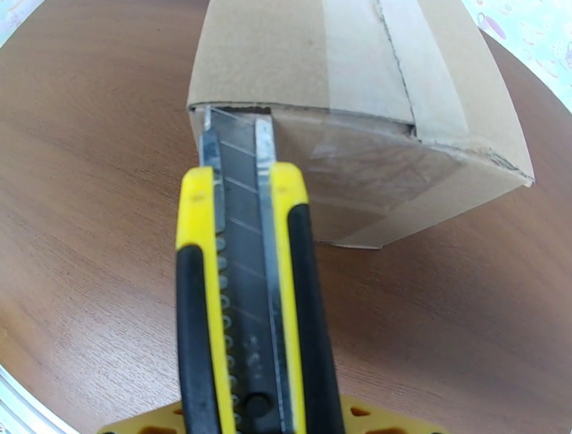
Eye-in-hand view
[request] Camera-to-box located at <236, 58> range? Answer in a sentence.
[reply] Judging by eye, the box located at <236, 58> is 8.2 centimetres from the camera.
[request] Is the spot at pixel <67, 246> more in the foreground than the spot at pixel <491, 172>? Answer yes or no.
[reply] No
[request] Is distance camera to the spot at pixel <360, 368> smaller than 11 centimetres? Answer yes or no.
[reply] No
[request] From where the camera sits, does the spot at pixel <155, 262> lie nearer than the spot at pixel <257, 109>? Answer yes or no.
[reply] No
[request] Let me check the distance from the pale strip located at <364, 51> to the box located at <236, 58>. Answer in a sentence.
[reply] A straight line from the pale strip located at <364, 51> to the box located at <236, 58> would be 3.9 centimetres long.
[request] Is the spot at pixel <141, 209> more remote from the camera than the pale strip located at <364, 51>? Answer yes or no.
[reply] Yes
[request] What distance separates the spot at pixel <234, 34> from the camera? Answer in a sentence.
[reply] In this image, the depth of the spot at pixel <234, 34> is roughly 8.5 centimetres.
